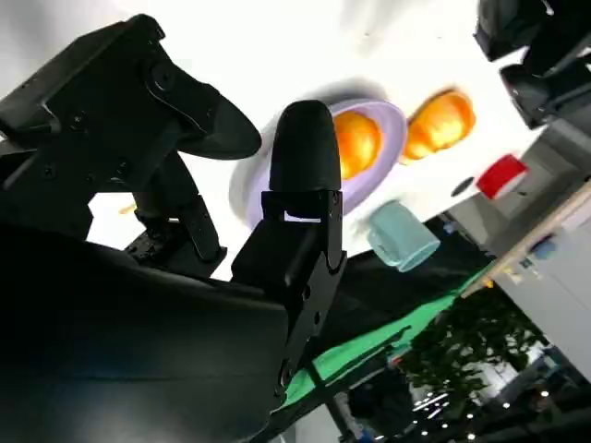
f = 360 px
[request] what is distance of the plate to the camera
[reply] 43 centimetres.
